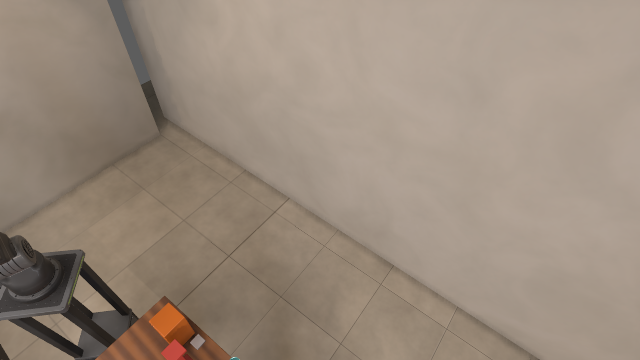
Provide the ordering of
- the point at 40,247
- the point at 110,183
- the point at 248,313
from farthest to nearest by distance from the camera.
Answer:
1. the point at 110,183
2. the point at 40,247
3. the point at 248,313

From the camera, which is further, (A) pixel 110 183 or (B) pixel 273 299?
(A) pixel 110 183

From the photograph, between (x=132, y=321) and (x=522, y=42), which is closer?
(x=522, y=42)

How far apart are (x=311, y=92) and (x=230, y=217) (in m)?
1.042

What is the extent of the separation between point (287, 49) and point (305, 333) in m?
1.386

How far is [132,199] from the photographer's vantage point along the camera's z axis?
232.9 cm

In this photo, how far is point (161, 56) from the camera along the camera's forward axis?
229.4cm

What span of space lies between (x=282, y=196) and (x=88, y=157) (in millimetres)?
1286

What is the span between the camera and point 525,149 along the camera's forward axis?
3.871ft

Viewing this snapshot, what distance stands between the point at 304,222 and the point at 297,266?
30.7 cm

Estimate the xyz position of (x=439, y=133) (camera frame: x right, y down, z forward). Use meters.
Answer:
(0.450, -0.175, 1.349)

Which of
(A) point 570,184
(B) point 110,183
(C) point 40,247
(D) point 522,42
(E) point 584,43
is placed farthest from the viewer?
(B) point 110,183

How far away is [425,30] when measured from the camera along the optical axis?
114.3 centimetres

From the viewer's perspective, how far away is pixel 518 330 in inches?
69.61

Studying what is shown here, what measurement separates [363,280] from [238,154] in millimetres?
1181

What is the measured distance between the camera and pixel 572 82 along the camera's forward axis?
0.981m

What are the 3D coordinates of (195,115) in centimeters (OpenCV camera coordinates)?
(-87.1, -45.1, 250.7)

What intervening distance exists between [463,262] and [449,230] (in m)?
0.203

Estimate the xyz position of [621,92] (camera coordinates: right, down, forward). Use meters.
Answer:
(0.780, -0.226, 0.927)

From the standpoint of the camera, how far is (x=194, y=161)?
256.9 centimetres

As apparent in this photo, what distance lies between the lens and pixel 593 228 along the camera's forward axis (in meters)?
1.202

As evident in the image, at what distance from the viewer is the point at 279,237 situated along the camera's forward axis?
2.195 meters
